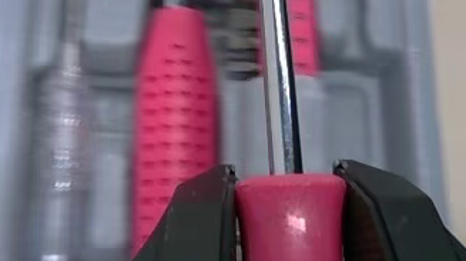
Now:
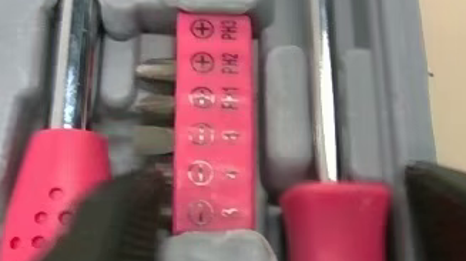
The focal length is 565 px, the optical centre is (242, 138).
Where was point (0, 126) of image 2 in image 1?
[135, 2]
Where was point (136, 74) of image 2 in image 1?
out of view
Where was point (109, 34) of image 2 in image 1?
out of view
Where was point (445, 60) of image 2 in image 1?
out of view
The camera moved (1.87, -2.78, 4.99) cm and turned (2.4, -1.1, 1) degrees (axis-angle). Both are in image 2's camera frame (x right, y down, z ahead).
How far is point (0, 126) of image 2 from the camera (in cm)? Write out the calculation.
Match in image 1: (135, 2)
Lens distortion: small
With the camera's turn undone = (135, 2) rotated by (-2.4, 1.1, -1) degrees = (145, 29)
Parallax in x = 145 − 0 = 145 px
Pixels from centre = 145 − 242 = -97 px
Depth = (focal length × move right − pixels from centre × move ahead) / parallax = (565 × 1.87 − (-97) × 4.99) / 145 = (1056.55 − (-484.03)) / 145 = 1540.58 / 145 = 10.6 cm
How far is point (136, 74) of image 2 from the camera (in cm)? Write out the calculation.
Match in image 1: out of view, so can't triangulate
Depth by eye ≈ 12.2 cm
